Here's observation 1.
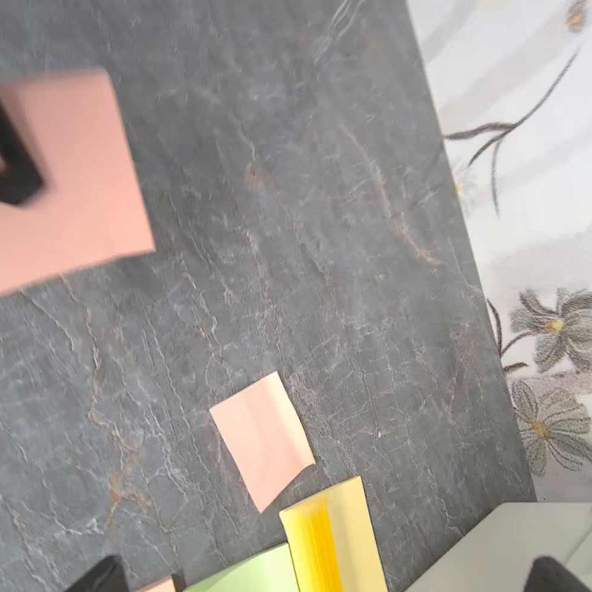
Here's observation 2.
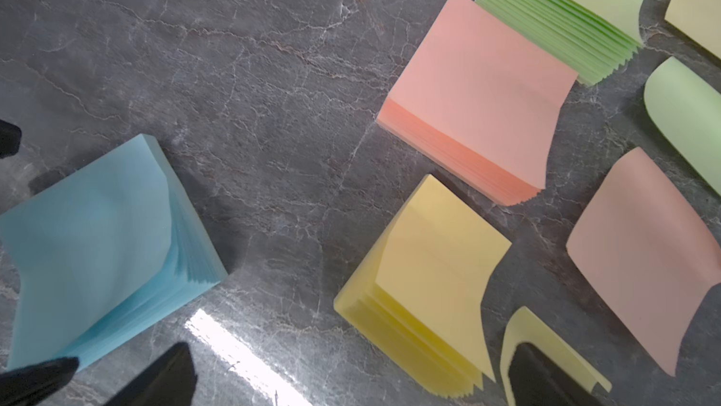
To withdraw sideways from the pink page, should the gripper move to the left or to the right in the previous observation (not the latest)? right
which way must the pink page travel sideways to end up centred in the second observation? left
